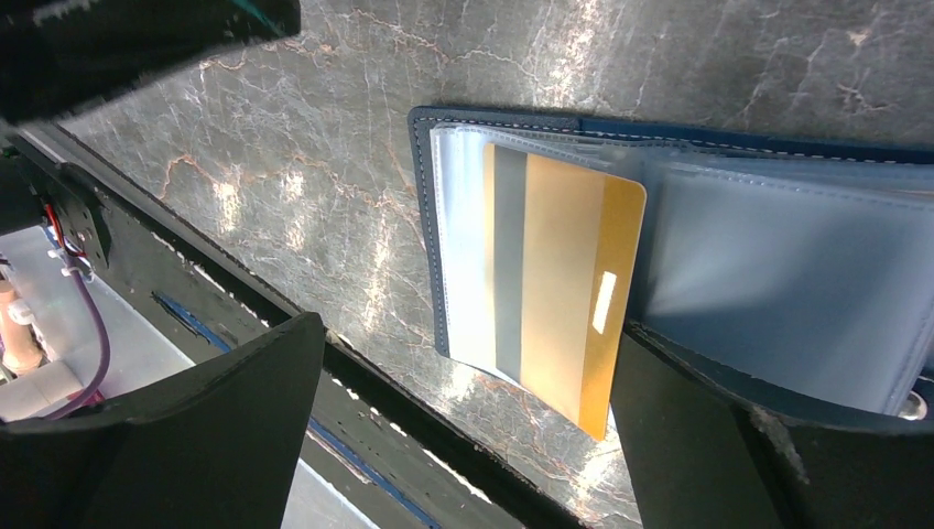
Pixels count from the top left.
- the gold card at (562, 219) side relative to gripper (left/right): Right
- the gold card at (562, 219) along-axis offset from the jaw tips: 1.1 centimetres
